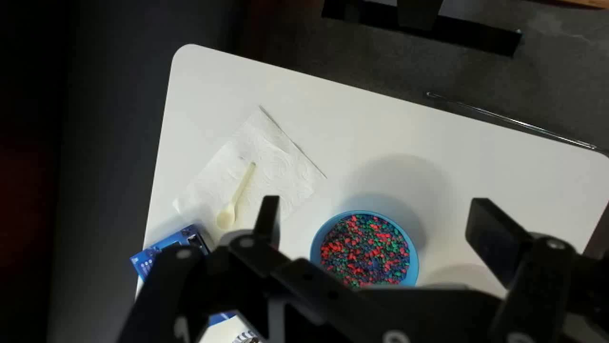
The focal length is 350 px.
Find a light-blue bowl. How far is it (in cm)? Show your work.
Pixel: (366, 250)
Opposite edges: (310, 250), (414, 247)
Span in pixels = √((414 − 310)² + (250 − 247)²) = 104 px
Real span ≈ 17.0 cm
Distance from the camera = focal length × real span ÷ span in pixels = 350 × 17.0 ÷ 104 = 57.2 cm
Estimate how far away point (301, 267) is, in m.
0.095
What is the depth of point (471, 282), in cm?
59.3
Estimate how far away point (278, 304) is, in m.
0.095
